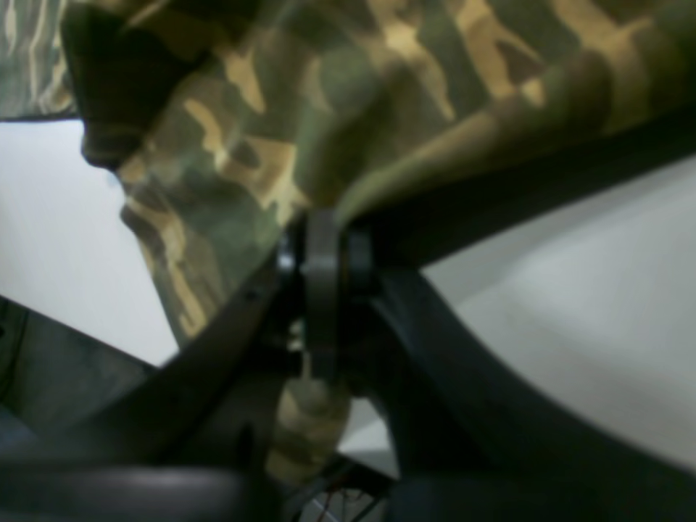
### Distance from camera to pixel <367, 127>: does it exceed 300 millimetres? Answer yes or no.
No.

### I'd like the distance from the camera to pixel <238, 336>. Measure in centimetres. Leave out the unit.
7.3

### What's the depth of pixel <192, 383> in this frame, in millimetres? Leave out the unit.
61

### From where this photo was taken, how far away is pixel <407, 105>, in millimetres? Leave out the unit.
117

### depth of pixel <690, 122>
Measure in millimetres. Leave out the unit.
85

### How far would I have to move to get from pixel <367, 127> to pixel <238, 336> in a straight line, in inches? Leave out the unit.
3.1

